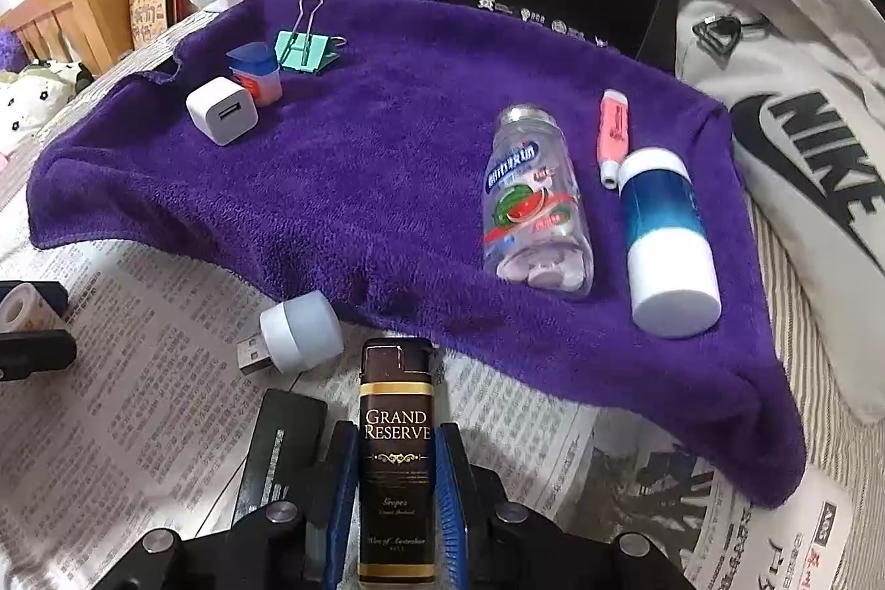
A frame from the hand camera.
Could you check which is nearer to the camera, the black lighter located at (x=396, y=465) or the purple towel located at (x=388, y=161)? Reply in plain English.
Between the purple towel located at (x=388, y=161) and the black lighter located at (x=396, y=465), the nearer to the camera turns out to be the black lighter.
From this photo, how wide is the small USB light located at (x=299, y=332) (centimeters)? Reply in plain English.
The small USB light located at (x=299, y=332) is approximately 2.2 centimeters in width.
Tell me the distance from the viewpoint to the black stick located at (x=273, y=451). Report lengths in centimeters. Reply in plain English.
Along the camera's viewing axis, the black stick located at (x=273, y=451) is 11.4 centimeters out.
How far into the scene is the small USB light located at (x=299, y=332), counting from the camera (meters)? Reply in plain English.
Measured from the camera, the small USB light located at (x=299, y=332) is 0.120 meters away.
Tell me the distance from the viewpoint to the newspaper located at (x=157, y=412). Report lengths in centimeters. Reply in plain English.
The newspaper located at (x=157, y=412) sits 12.9 centimeters from the camera.
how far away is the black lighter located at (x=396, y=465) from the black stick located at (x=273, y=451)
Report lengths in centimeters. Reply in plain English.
The Euclidean distance from the black stick located at (x=273, y=451) to the black lighter located at (x=396, y=465) measures 3.7 centimeters.
